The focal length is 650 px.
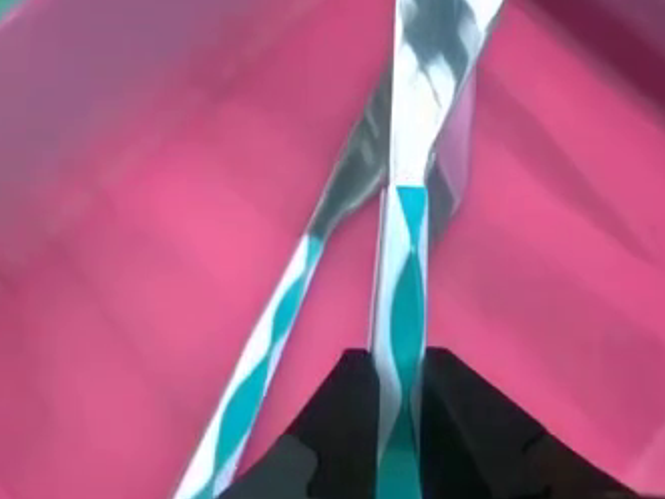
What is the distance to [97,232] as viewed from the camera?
0.190 metres

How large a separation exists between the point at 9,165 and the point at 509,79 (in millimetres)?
155

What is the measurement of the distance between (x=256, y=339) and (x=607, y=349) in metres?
0.101

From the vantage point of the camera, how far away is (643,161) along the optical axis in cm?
20.6

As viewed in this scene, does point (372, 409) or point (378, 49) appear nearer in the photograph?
point (372, 409)

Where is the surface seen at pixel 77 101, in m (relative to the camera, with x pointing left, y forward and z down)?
(0.076, 0.194, -0.044)

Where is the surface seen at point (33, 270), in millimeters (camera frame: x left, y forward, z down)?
(86, 186, 6)

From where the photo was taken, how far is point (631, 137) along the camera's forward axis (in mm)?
209

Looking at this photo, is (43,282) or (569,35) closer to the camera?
(43,282)

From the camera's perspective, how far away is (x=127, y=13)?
183mm

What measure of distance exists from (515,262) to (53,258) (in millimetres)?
135

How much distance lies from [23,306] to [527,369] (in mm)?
144

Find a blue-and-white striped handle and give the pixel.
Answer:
(390, 306)

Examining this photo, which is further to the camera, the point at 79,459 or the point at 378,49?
the point at 378,49

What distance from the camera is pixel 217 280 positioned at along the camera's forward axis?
0.616ft

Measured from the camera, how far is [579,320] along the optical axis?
190 mm

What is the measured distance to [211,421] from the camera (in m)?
0.175

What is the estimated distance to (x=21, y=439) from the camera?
0.172 metres
